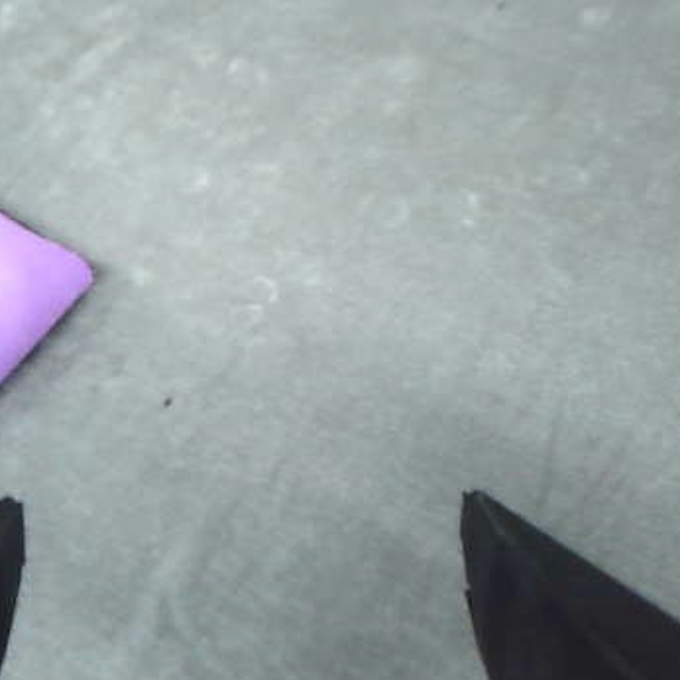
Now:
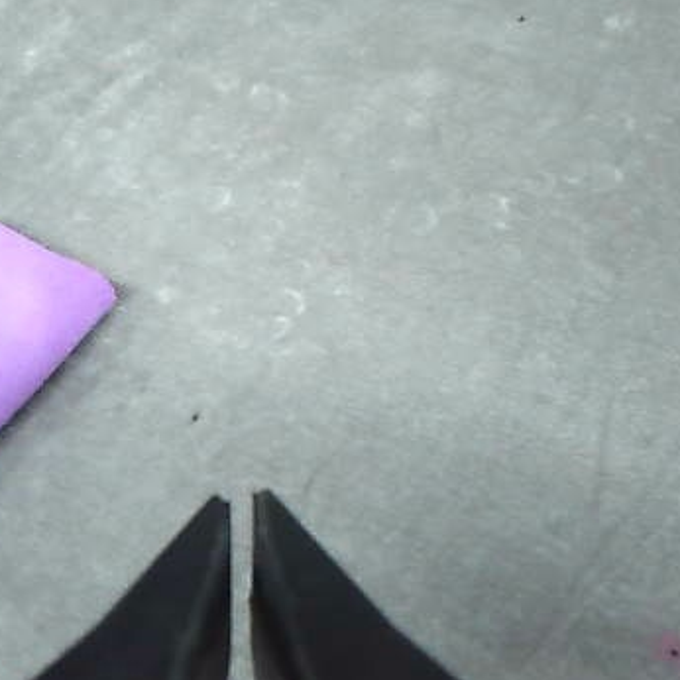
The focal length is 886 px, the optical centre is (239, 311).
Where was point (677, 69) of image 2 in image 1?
[648, 70]
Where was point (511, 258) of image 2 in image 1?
[478, 256]
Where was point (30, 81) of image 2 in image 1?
[6, 40]
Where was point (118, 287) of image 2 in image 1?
[95, 267]
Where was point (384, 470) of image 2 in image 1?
[346, 462]
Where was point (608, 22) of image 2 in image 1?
[585, 16]
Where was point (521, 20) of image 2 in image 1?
[501, 8]
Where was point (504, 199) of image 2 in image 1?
[473, 196]
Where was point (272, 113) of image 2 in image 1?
[251, 91]
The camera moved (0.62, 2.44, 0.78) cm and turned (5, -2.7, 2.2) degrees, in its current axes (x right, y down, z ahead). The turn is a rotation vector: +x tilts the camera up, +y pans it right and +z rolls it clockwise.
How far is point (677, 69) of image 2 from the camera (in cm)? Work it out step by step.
Match in image 1: (648, 70)
Lens distortion: small
Without the rotation = (648, 70) rotated by (-5, 2.7, -2.2) degrees = (683, 131)
Parallax in y = 131 - 69 = 62 px
Pixels from centre = 131 - 311 = -180 px
Depth = (focal length * move down - pixels from centre * move ahead) / parallax = (886 * 2.44 - (-180) * 0.78) / 62 = (2161.84 - (-140.4)) / 62 = 2302.24 / 62 = 37.1 cm
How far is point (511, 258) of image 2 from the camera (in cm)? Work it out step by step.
Match in image 1: (478, 256)
Lens distortion: small
Without the rotation = (478, 256) rotated by (-5, 2.7, -2.2) degrees = (522, 323)
Parallax in y = 323 - 258 = 65 px
Pixels from centre = 323 - 311 = 12 px
Depth = (focal length * move down - pixels from centre * move ahead) / parallax = (886 * 2.44 - 12 * 0.78) / 65 = (2161.84 - 9.36) / 65 = 2152.48 / 65 = 33.1 cm
